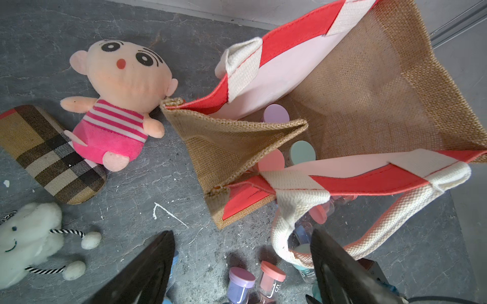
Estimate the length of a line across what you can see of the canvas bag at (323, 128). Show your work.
Real size ≈ 20.3 cm
Endpoints: (270, 32), (385, 239)
Apparent size = √((385 − 270)² + (239 − 32)²) = 237 px
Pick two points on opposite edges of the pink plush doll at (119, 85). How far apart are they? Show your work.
Real size ≈ 16.7 cm
Endpoints: (98, 163), (131, 43)
Apparent size = √((131 − 98)² + (163 − 43)²) = 124 px
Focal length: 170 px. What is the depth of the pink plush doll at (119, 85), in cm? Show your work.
Distance from the camera = focal length × real size ÷ apparent size = 170 × 16.7 ÷ 124 = 22.9 cm
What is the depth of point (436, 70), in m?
0.161
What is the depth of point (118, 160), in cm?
23.8
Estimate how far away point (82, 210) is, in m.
0.262
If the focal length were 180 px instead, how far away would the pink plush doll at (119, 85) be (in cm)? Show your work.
Distance from the camera = focal length × real size ÷ apparent size = 180 × 16.7 ÷ 124 = 24.2 cm
